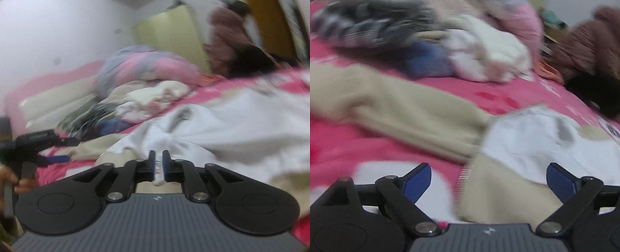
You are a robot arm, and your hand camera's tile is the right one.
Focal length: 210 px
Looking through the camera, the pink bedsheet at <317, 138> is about 7.6 in away.
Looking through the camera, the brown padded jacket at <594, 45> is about 36.0 in away.
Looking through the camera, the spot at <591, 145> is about 18.8 in away.
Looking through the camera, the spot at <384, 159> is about 8.7 in away.
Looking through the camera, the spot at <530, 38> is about 28.8 in away.
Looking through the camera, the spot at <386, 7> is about 14.5 in away.
